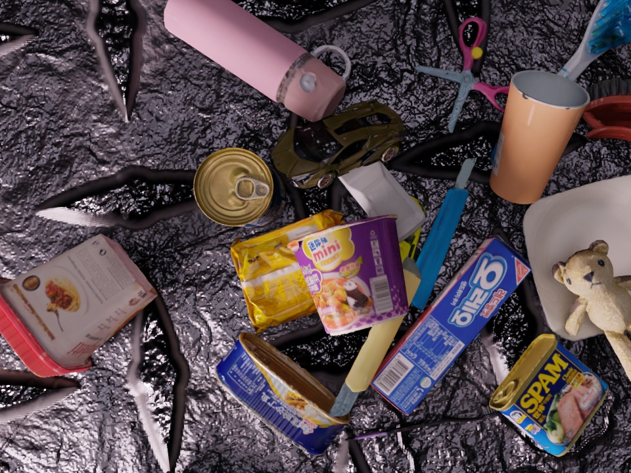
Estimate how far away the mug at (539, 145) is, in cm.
62.2
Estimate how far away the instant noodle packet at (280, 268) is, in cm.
65.9
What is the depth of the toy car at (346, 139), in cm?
63.2
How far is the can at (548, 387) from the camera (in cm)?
64.9
